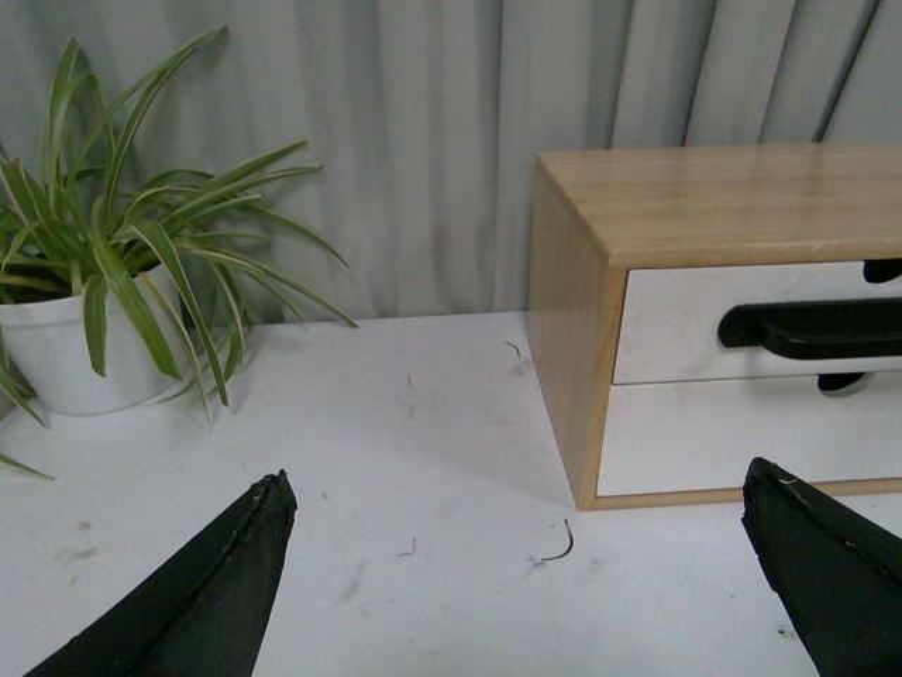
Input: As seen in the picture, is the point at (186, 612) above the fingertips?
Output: No.
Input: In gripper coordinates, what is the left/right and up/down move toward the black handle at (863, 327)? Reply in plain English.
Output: Shift 22.5 cm right and 7.9 cm down.
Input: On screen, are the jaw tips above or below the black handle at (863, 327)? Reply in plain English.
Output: The jaw tips appear below the black handle at (863, 327) in the photo.
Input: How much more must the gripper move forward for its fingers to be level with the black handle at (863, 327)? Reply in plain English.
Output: 20.0 cm along the approach axis.
